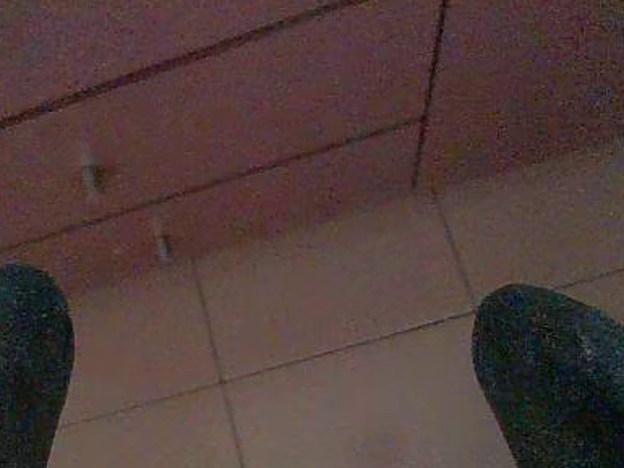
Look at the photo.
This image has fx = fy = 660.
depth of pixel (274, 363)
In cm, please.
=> I'd say 73.4 cm.
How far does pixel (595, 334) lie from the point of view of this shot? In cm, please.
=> About 8.0 cm from the camera.
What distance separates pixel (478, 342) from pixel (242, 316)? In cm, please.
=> The distance is about 66.7 cm.
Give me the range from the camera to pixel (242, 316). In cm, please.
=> Roughly 75.7 cm from the viewpoint.
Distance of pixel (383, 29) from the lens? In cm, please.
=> Maybe 39.4 cm.
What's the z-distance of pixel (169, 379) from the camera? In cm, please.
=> 74.5 cm, roughly.
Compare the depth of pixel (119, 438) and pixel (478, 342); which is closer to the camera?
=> The nearer one is pixel (478, 342).
